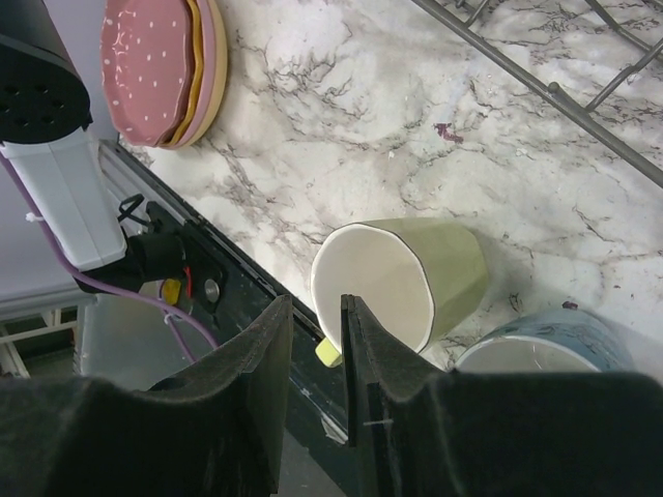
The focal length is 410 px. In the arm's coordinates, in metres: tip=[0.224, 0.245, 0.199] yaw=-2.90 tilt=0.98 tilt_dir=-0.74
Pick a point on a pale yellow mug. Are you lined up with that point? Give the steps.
Pale yellow mug: at (438, 284)
Going straight down, the gripper lands at: (458, 265)
Gap right in the image ~ 0.007 m (as if seen from straight overhead; perspective puts the point's pixel left of the landing spot)
Gap up in the image ~ -0.005 m
Image right, in the arm's axes = (cos(yaw), sin(yaw)) = (cos(-2.90), sin(-2.90)) = (-0.971, -0.239)
Image up, in the arm's axes = (-sin(yaw), cos(yaw)) = (0.239, -0.971)
Move = gap right * image right + gap up * image up = 0.007 * (-0.971, -0.239) + (-0.005) * (0.239, -0.971) = (-0.008, 0.003) m
Goal = tip + move = (0.224, 0.245) + (-0.008, 0.003) = (0.216, 0.248) m
Distance to move = sqrt((-0.008)**2 + 0.003**2) = 0.009 m
Lined up (within 0.02 m)? 0.009 < 0.02, so yes
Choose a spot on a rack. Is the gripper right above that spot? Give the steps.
Rack: at (551, 92)
Going straight down, the gripper lands at: (458, 265)
Gap right in the image ~ 0.036 m
Gap up in the image ~ 0.104 m
Image right, in the arm's axes = (cos(yaw), sin(yaw)) = (cos(-2.90), sin(-2.90)) = (-0.971, -0.239)
Image up, in the arm's axes = (-sin(yaw), cos(yaw)) = (0.239, -0.971)
Move = gap right * image right + gap up * image up = 0.036 * (-0.971, -0.239) + 0.104 * (0.239, -0.971) = (-0.010, -0.110) m
Goal = tip + move = (0.224, 0.245) + (-0.010, -0.110) = (0.214, 0.135) m
Distance to move = sqrt((-0.010)**2 + (-0.110)**2) = 0.110 m
Lined up (within 0.02 m)? 0.110 >= 0.02, so no
